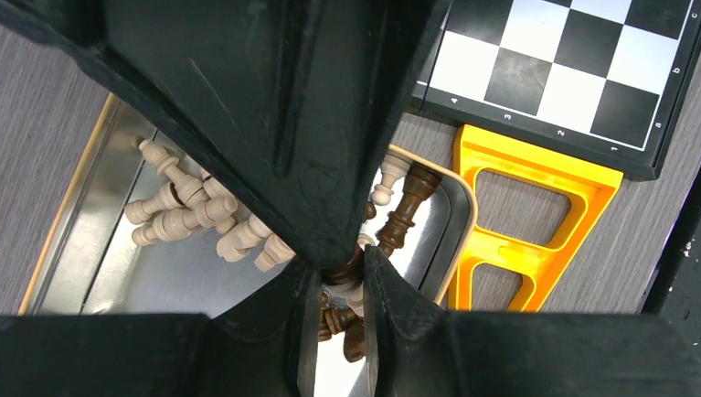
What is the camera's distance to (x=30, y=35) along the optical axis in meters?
0.055

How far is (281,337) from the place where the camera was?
0.062 m

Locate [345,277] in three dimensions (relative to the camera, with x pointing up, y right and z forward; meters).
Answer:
(-0.028, -0.002, 0.139)

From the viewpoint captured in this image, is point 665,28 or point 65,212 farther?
point 665,28

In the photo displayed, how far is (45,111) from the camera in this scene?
241 millimetres

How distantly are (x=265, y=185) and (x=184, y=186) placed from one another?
0.149 meters

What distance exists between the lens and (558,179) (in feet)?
0.764

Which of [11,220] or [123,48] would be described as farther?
[11,220]

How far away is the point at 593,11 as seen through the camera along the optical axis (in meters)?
0.224

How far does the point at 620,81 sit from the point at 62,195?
33.8 centimetres

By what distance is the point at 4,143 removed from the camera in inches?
9.48

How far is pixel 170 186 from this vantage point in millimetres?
223

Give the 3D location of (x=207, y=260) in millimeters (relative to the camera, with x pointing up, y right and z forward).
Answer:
(-37, -87, 238)

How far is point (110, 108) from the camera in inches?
7.26

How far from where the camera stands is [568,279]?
0.241m

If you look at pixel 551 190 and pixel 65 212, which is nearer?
pixel 65 212

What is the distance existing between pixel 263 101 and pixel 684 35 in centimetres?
26.0

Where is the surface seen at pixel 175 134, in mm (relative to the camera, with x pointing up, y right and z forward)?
(12, -33, 75)

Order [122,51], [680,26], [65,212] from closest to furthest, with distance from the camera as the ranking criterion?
[122,51], [65,212], [680,26]

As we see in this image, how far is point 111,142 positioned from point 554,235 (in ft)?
0.831

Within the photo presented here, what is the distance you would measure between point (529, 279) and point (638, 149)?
0.313 feet

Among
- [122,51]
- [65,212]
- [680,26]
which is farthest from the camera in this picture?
[680,26]

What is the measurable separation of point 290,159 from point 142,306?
0.201m
